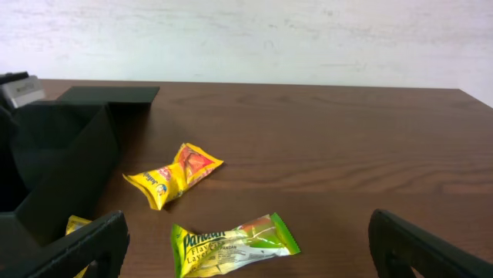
In the gripper's frame of reference, is the green packet at (234,243) up or down from the jaws' axis, and how much in centimeters?
Answer: 12.5 cm down
need to line the fingers up with the green packet at (234,243), which way, left or right?
Answer: left
Do I correct left or right to get aligned with the yellow packet at (173,177)?
Answer: left
How much more forward travel do the fingers need to be level with the green packet at (234,243) in centimeters?
Answer: 10.8 cm
